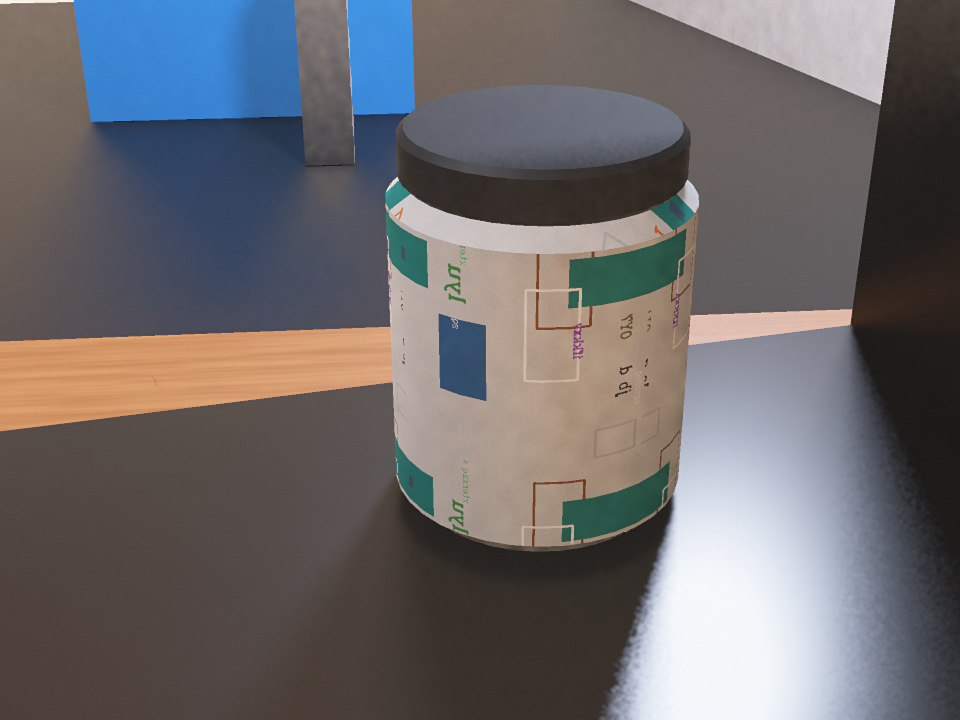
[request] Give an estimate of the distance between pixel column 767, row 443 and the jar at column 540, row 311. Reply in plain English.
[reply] A straight line from pixel column 767, row 443 to the jar at column 540, row 311 would be 12.8 centimeters long.
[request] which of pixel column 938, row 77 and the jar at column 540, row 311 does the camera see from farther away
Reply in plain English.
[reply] Of pixel column 938, row 77 and the jar at column 540, row 311, the one with the larger depth is pixel column 938, row 77.
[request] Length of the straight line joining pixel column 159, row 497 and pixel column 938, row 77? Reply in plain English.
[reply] As the crow flies, pixel column 159, row 497 to pixel column 938, row 77 is 28.3 centimeters.
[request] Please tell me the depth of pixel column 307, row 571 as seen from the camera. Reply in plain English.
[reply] Measured from the camera, pixel column 307, row 571 is 36.6 centimeters away.
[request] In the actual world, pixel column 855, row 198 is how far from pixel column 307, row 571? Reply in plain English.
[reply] The Euclidean distance from pixel column 855, row 198 to pixel column 307, row 571 measures 263.1 centimeters.
